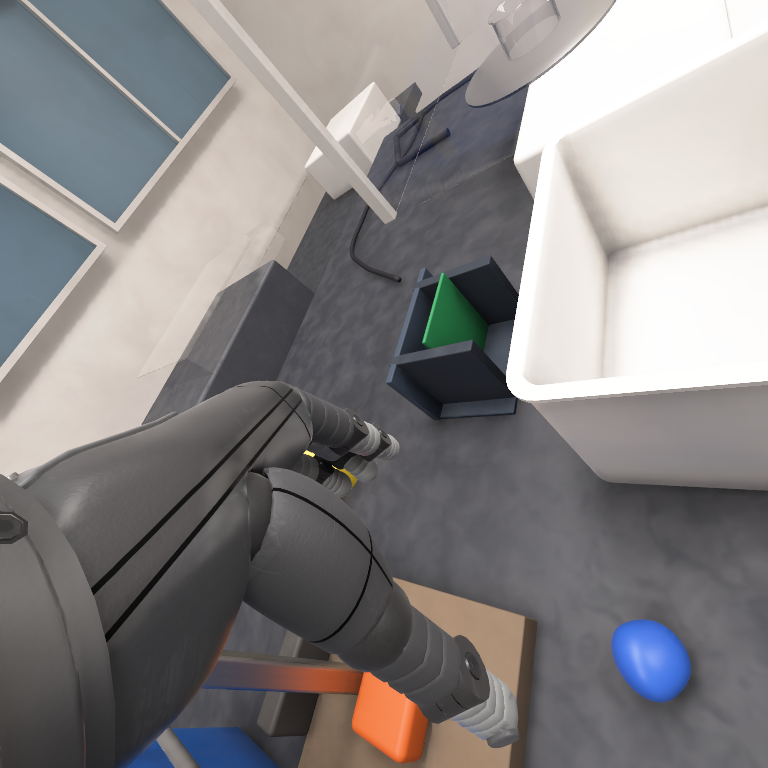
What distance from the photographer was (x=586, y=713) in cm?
31.0

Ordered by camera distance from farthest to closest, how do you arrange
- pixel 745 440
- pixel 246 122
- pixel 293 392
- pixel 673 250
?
pixel 246 122 → pixel 673 250 → pixel 745 440 → pixel 293 392

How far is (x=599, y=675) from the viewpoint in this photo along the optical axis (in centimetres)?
31.6

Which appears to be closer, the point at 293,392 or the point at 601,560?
the point at 293,392

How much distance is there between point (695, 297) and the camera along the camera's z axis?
40.7 centimetres

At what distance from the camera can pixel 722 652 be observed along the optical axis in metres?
0.280

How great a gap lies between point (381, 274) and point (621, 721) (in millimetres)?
773

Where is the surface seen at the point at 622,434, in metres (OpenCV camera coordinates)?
(0.170, 0.036, 0.287)

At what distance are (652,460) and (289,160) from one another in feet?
10.359

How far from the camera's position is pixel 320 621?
0.075m

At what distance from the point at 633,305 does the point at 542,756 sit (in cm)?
43.1

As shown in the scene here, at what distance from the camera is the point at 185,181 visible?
2296 mm

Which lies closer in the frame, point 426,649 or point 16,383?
point 426,649

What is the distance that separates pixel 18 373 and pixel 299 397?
218.6cm

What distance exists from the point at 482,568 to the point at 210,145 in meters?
2.841

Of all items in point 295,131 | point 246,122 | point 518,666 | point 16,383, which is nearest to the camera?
point 518,666

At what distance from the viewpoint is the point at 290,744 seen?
1.518 ft

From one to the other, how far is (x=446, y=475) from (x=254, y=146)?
2889 mm

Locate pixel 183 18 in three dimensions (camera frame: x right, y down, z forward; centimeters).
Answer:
(-119.9, -218.5, 239.8)

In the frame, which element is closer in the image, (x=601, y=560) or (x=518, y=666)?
(x=518, y=666)

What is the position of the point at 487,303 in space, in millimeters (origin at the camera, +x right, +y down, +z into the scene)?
(140, -109, 542)

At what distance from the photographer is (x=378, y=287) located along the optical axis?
0.876 meters

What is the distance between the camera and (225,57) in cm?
257.4
